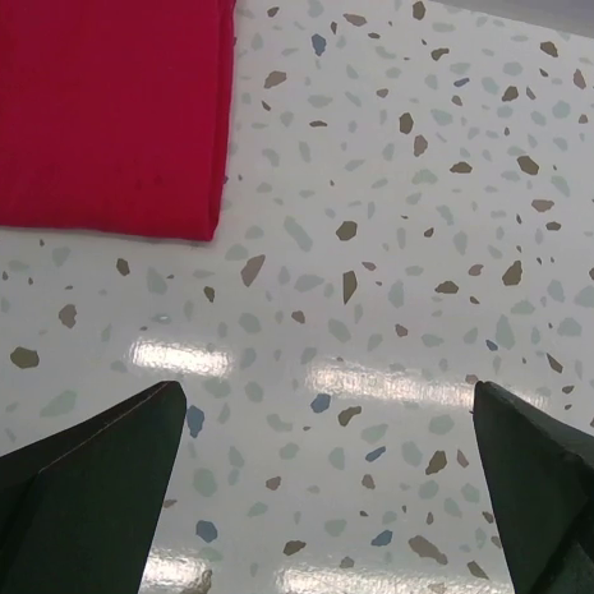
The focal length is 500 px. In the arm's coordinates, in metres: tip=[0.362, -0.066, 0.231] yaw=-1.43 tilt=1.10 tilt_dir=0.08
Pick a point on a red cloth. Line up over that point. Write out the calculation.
Red cloth: at (83, 109)
Spot straight below the gripper: (299, 420)
Offset right in the picture ≈ -0.165 m
Offset up in the picture ≈ 0.220 m
Picture right, in the arm's axes = (cos(yaw), sin(yaw)) = (cos(-1.43), sin(-1.43)) = (0.140, -0.990)
Picture up, in the arm's axes = (-sin(yaw), cos(yaw)) = (0.990, 0.140)
Move = offset right × picture right + offset up × picture up = -0.165 × (0.140, -0.990) + 0.220 × (0.990, 0.140) = (0.195, 0.194) m
Goal = tip + move = (0.362, -0.066) + (0.195, 0.194) = (0.557, 0.128) m
Distance to move = √(0.195² + 0.194²) = 0.275 m
Lined up before moving (within 0.02 m)? 0.275 ≥ 0.02, so no
